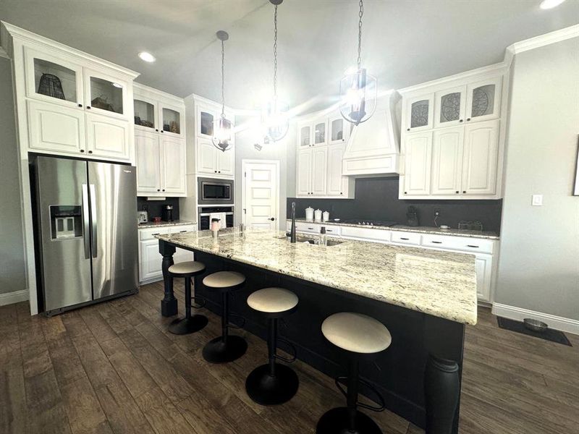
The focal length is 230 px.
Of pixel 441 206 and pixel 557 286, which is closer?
pixel 557 286

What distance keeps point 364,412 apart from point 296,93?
3823mm

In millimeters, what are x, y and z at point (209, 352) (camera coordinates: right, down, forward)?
(-660, 1120, 1897)

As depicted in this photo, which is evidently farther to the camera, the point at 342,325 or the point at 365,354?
the point at 342,325

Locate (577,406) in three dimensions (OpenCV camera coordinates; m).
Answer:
(1.84, 1.21, 1.47)

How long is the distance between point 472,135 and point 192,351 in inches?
156

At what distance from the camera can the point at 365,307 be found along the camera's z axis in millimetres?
1472

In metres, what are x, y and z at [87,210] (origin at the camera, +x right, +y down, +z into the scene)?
(-2.30, -0.08, 2.62)

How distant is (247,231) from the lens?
2.68 m

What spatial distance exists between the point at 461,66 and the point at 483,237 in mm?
2094

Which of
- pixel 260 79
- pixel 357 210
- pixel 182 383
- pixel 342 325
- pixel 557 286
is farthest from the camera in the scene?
pixel 357 210

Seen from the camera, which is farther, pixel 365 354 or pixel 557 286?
pixel 557 286

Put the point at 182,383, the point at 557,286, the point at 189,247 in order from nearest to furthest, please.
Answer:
the point at 182,383, the point at 189,247, the point at 557,286

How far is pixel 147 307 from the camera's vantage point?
107 inches

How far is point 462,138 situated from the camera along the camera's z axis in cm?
302

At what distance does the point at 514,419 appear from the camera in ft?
4.50

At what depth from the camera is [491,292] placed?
8.91ft

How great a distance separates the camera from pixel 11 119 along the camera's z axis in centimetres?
274

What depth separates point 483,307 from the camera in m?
2.85

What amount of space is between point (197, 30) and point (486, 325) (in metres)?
4.23

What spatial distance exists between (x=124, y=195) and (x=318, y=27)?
2.92 m

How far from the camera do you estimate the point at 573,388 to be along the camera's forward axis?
1614mm

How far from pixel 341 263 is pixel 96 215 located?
2891 millimetres
